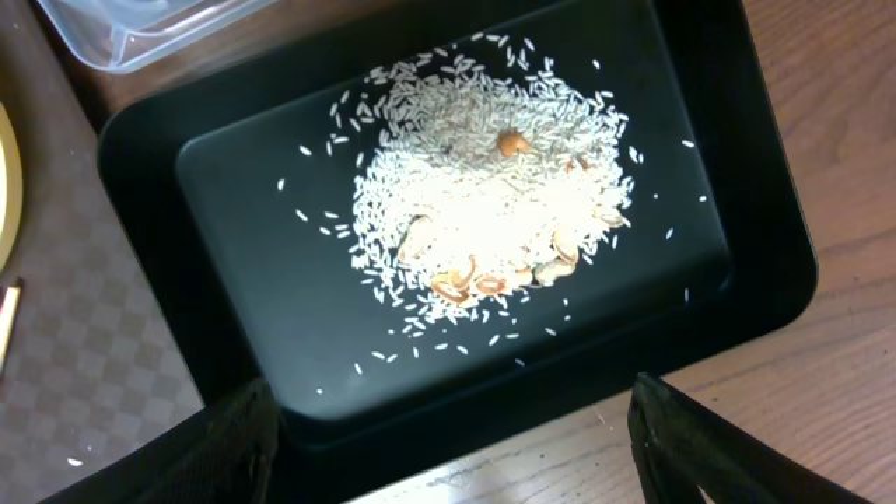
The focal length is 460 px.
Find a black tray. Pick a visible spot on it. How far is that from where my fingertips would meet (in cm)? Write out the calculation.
Where the fingertips would meet: at (442, 417), depth ≈ 9.5 cm
Black tray: at (200, 144), depth ≈ 21.5 cm
Ahead = object depth − fingertip depth = 21.5 − 9.5 = 12.0 cm
Right of the fingertips ≈ -11.6 cm
Down from the fingertips ≈ -8.5 cm
Distance = √(ahead² + right² + down²) = √(12.0² + (-11.6)² + (-8.5)²) = 18.7 cm
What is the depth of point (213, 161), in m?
0.216
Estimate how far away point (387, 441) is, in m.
0.224
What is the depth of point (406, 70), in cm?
21.9
